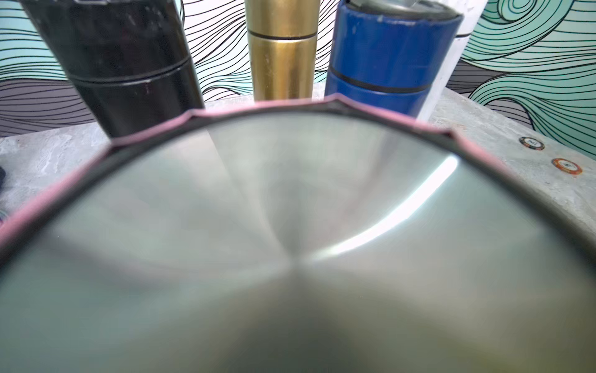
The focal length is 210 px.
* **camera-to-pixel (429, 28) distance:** 9 centimeters
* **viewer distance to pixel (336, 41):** 12 centimeters
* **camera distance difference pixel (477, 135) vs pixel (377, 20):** 35 centimeters
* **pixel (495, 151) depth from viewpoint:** 41 centimeters
